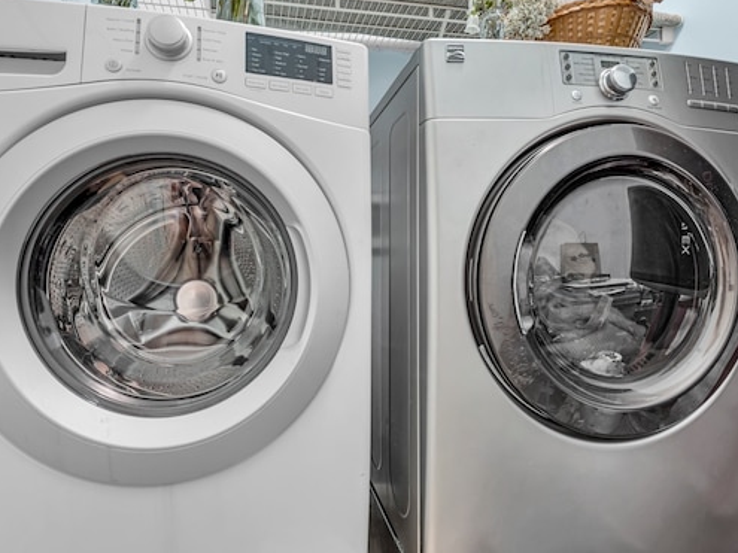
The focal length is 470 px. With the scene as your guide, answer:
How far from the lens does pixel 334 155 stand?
0.70m

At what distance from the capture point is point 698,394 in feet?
2.82

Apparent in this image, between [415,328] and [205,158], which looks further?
[415,328]

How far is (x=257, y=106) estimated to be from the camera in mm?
674

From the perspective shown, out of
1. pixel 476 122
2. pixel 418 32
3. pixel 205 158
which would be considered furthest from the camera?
pixel 418 32

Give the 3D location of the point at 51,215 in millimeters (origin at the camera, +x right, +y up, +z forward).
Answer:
(-449, 86, 639)

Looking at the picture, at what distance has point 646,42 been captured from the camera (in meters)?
1.70

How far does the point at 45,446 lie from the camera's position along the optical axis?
1.94ft

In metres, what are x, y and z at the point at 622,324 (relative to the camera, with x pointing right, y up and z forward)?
(0.45, -0.08, 0.88)

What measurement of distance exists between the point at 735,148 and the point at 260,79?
840 mm

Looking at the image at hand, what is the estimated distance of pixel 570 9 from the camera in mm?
1070

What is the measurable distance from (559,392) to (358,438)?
0.33 m

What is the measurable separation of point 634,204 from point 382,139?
506mm

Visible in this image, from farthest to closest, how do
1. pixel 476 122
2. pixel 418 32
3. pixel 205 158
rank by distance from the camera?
pixel 418 32
pixel 476 122
pixel 205 158

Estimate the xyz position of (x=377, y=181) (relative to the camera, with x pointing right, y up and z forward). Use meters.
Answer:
(0.02, 0.22, 1.07)

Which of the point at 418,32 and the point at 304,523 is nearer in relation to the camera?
the point at 304,523

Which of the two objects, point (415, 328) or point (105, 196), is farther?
point (415, 328)

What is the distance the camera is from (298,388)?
67cm

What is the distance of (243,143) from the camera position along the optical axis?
0.65 m

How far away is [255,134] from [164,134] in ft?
0.40

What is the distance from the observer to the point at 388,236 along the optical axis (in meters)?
0.99

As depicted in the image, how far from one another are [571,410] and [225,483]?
545 millimetres

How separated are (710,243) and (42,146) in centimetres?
108
